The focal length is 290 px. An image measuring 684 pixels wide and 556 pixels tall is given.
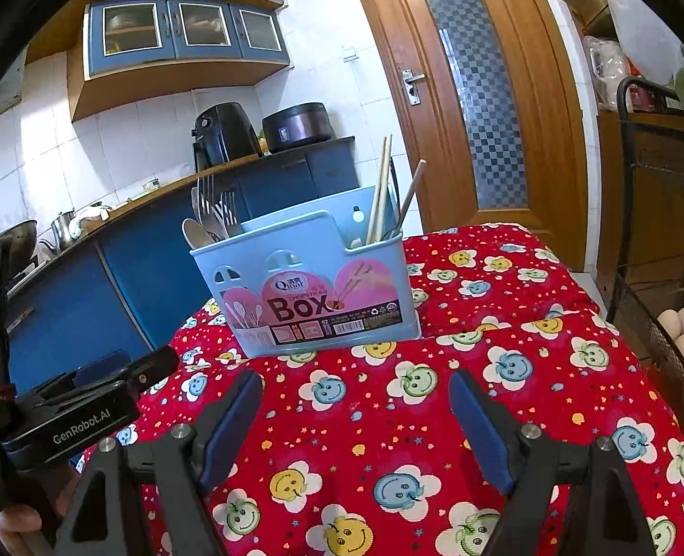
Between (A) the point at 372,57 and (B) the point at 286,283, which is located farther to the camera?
(A) the point at 372,57

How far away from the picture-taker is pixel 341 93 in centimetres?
126.6

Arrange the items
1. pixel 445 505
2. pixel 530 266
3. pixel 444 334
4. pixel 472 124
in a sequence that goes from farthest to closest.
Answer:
pixel 472 124 → pixel 530 266 → pixel 444 334 → pixel 445 505

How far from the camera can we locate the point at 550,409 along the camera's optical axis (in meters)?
0.136

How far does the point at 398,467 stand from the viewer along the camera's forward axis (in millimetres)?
148

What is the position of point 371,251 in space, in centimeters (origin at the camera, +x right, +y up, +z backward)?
(2.3, 2.0, -22.4)

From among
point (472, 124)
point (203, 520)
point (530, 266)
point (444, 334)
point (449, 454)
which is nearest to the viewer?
point (203, 520)

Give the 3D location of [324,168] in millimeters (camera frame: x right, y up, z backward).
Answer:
(-81, 481, -1205)

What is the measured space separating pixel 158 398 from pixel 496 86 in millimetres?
1466

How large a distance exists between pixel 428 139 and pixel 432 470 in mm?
1340

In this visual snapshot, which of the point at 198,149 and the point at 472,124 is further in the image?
the point at 472,124

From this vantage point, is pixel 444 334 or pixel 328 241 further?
pixel 444 334

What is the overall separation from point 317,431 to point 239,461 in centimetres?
6.8

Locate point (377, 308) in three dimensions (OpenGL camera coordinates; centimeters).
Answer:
(3.0, -2.6, -24.6)

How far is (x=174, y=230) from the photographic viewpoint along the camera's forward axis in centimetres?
64.4

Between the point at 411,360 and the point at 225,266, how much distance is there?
0.179 m

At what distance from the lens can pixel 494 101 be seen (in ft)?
3.141

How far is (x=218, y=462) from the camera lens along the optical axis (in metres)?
0.065

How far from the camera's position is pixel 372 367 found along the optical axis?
0.229 m

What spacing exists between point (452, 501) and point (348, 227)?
0.241 m

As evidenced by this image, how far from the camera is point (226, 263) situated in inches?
9.48

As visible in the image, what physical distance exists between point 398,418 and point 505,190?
1301 millimetres

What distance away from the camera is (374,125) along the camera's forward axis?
50.76 inches
